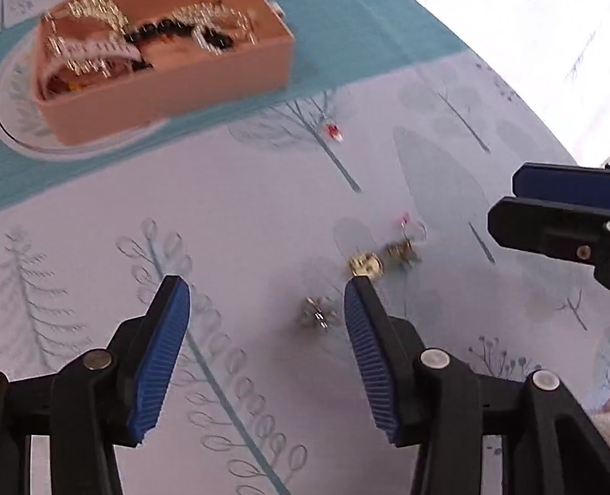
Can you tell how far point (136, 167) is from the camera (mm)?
226 mm

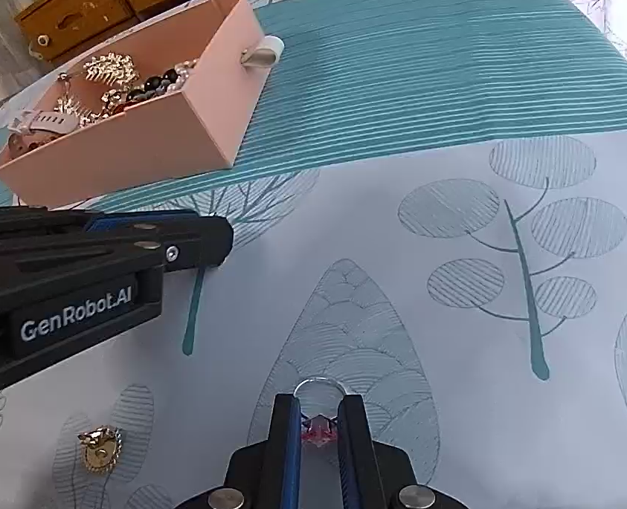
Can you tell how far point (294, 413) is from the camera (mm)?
108 mm

